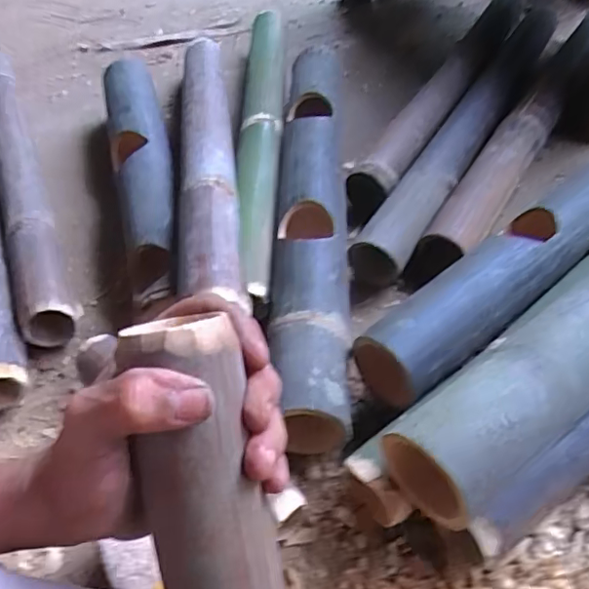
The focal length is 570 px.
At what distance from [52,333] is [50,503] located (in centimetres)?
38.0

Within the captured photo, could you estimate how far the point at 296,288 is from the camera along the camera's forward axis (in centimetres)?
54.0

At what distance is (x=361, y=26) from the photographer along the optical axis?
0.978 meters

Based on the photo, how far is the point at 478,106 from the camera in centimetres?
72.5

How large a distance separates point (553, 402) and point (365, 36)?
2.540 ft

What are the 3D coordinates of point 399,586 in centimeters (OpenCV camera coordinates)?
(8.0, 22.2, 43.3)

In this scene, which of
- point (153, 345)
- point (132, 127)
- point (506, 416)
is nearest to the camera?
point (153, 345)

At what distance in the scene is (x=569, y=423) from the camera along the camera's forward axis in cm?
39.5

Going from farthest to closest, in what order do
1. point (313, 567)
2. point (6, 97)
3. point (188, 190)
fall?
1. point (6, 97)
2. point (188, 190)
3. point (313, 567)

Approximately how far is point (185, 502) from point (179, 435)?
1.15 inches

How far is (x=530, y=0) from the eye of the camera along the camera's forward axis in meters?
0.886

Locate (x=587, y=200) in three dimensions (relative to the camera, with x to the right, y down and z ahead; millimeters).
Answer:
(298, -96, 578)

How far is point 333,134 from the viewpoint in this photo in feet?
2.274

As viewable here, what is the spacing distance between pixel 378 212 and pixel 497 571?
36.0 cm

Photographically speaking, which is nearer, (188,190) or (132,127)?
(188,190)

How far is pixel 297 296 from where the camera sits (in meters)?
0.535

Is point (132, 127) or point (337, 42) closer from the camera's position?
point (132, 127)

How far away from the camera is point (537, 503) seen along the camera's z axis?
1.384ft

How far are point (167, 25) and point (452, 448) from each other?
1.066m

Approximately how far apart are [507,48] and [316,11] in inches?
16.73

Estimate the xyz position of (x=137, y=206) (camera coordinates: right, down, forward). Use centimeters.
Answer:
(-17.7, -9.9, 63.9)

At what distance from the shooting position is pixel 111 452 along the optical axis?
22.3 cm

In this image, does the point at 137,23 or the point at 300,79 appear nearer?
the point at 300,79
